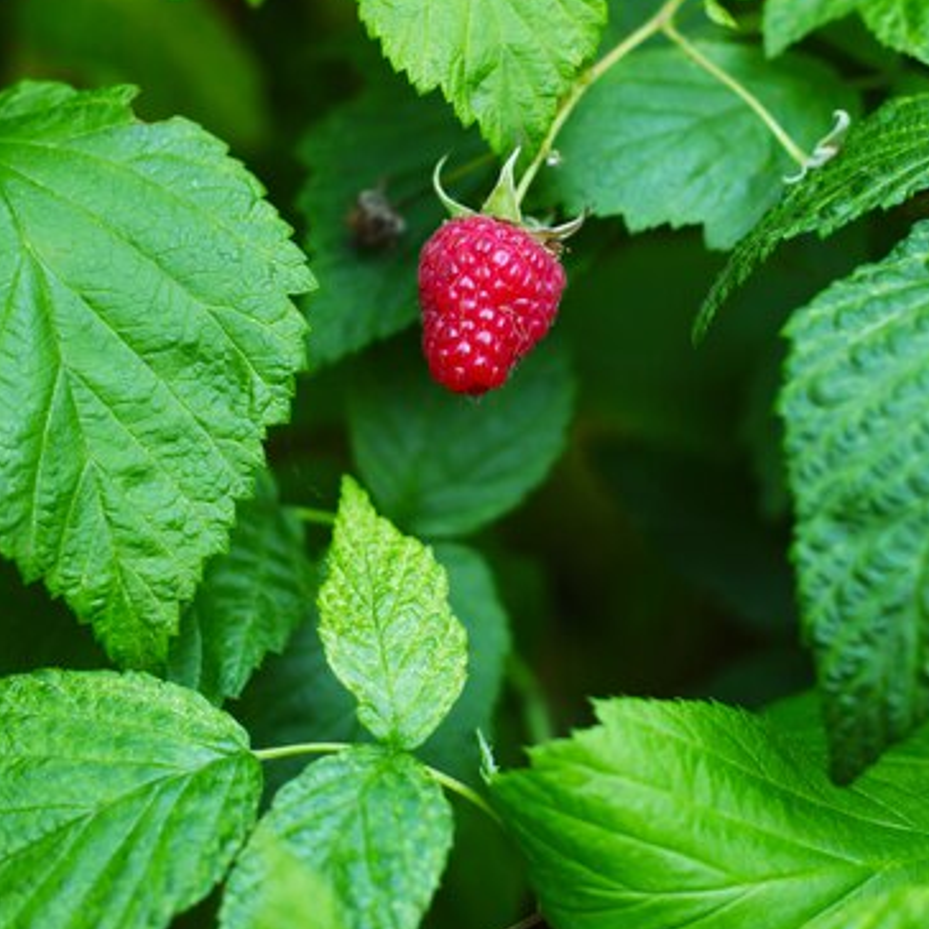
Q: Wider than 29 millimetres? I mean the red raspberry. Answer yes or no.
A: No.
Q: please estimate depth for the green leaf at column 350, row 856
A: Approx. 303 millimetres.
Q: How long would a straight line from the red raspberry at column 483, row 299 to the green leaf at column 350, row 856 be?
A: Approx. 73 millimetres.
